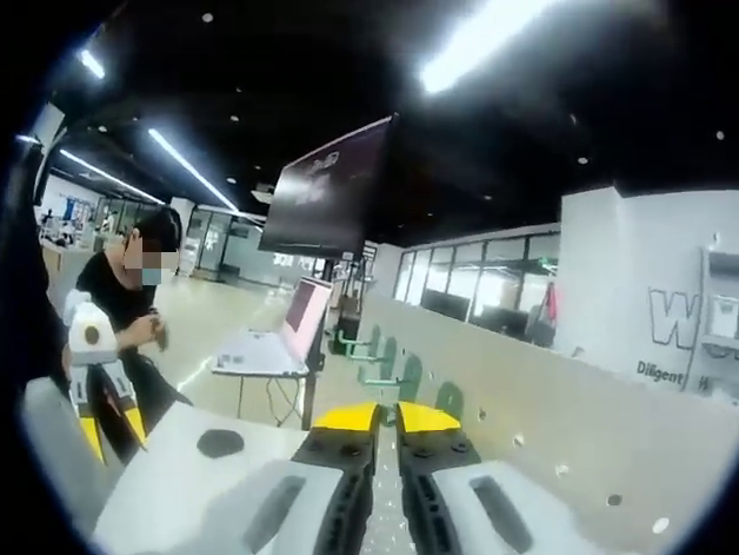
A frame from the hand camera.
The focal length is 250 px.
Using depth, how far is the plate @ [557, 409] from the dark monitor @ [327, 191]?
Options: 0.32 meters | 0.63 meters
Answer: 0.63 meters
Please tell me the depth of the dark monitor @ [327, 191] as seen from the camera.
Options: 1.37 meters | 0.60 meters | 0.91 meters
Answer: 0.60 meters
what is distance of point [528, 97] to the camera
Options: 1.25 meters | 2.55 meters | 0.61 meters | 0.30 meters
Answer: 1.25 meters
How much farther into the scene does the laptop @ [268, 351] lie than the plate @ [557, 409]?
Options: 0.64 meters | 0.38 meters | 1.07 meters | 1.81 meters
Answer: 0.64 meters
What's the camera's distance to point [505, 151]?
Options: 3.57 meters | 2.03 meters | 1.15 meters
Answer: 2.03 meters
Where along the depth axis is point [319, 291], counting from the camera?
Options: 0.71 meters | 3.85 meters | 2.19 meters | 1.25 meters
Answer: 0.71 meters
